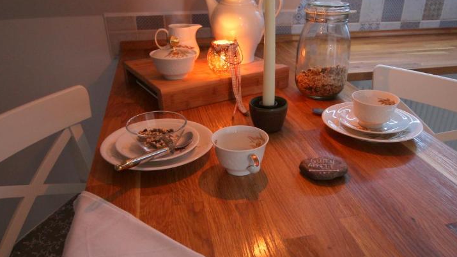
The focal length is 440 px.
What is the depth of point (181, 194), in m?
0.62
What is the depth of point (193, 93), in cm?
86.6
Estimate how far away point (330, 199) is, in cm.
60.7
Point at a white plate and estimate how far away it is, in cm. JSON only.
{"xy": [158, 166], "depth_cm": 64.3}
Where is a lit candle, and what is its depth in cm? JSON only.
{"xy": [268, 27], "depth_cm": 67.6}
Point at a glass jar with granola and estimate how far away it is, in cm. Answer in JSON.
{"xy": [323, 50], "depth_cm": 92.2}
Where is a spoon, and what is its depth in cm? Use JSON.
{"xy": [156, 152], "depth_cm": 64.5}
